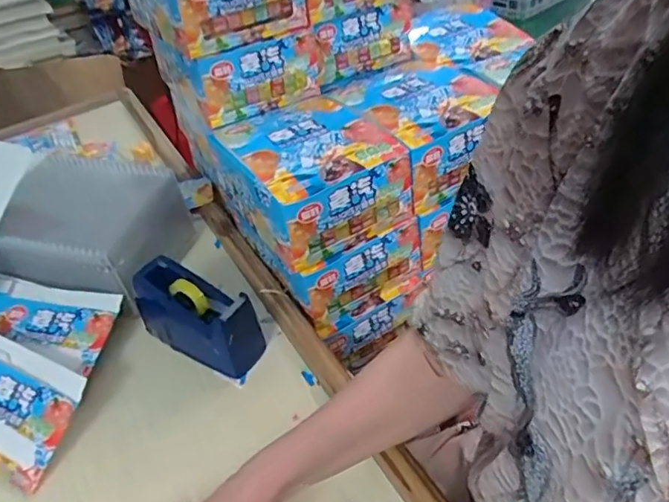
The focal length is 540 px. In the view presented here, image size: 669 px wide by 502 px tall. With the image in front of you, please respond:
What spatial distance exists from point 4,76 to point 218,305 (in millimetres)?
829

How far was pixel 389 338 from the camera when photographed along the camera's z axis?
67.9 cm

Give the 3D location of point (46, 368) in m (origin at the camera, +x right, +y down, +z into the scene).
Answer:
(-0.285, 0.116, 0.532)

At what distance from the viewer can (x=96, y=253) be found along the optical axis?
562 mm

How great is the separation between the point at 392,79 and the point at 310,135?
18.5 centimetres

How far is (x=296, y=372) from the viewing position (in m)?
0.552

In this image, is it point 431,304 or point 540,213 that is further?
point 431,304

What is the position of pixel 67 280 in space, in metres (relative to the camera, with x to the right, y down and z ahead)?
(-0.298, 0.032, 0.600)

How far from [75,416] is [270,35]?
451mm

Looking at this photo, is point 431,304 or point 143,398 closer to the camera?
point 431,304

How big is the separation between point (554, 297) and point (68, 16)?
2346 mm

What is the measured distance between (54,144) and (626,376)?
3.241 ft

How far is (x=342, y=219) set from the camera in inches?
21.77

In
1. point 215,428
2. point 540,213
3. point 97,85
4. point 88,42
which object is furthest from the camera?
point 88,42

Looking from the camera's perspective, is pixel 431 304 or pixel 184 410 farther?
pixel 184 410

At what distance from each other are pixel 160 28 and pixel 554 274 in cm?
54.6

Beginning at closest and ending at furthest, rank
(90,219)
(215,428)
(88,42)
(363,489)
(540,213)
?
(540,213), (363,489), (215,428), (90,219), (88,42)

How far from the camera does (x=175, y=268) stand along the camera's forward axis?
1.829 feet

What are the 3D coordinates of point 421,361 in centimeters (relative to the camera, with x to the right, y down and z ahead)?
(6.5, 8.3, 40.8)

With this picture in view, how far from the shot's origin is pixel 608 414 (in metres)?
0.225

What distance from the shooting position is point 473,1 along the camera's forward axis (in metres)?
2.331

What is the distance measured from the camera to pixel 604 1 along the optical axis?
0.233m

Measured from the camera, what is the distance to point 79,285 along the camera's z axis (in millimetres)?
600
